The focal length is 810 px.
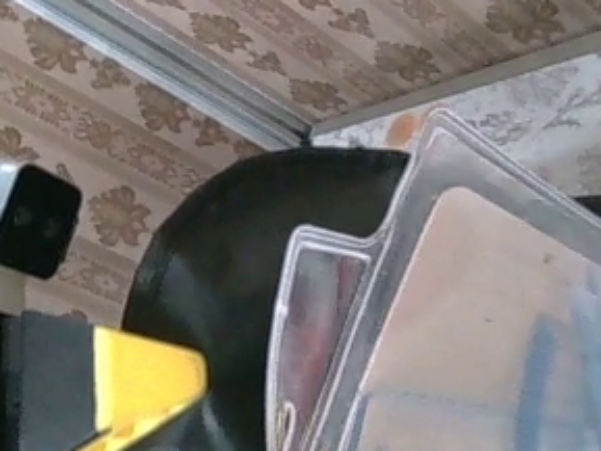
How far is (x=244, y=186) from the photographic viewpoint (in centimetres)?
34.2

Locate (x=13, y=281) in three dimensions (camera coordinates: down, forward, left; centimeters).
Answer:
(2.2, 31.2, 11.2)

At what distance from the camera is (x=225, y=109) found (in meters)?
0.931

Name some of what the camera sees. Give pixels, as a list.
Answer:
- clear packet (593, 398)

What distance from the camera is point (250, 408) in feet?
0.928

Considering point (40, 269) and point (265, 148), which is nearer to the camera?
point (40, 269)

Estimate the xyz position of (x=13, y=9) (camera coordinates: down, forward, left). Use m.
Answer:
(-0.220, 0.808, 0.293)

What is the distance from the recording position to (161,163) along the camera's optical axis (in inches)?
35.15

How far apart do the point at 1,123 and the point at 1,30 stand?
96mm

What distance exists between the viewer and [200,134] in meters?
0.928

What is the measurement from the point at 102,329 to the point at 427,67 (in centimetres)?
59.0

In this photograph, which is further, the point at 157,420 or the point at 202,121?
the point at 202,121

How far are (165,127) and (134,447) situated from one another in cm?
64.9

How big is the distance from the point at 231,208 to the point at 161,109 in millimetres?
591

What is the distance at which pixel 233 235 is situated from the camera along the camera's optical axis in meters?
0.326

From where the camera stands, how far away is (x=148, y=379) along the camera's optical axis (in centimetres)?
27.4

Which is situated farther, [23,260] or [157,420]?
[23,260]

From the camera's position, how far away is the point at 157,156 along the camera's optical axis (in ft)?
2.920
